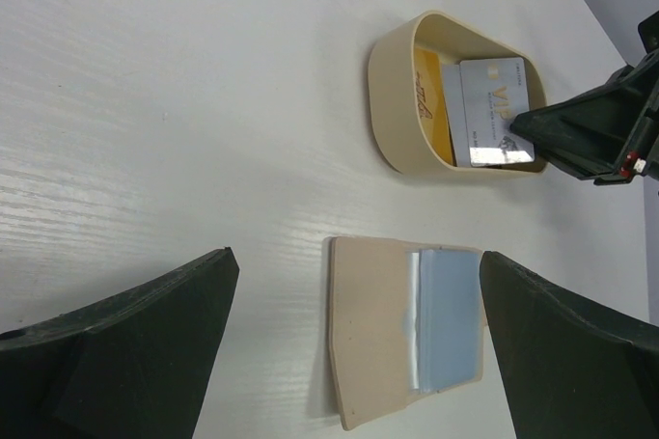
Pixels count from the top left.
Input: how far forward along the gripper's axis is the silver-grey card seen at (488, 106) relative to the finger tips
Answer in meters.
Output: 0.192 m
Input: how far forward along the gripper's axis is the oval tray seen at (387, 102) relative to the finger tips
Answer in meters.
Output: 0.129 m
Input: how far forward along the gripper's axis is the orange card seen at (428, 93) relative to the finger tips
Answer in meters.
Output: 0.174 m
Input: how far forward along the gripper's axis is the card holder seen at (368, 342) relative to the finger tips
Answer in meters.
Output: 0.016 m
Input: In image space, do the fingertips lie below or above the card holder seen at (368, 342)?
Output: above
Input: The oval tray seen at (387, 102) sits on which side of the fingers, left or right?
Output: right
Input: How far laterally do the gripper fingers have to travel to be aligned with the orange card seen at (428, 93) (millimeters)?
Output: right 43 mm
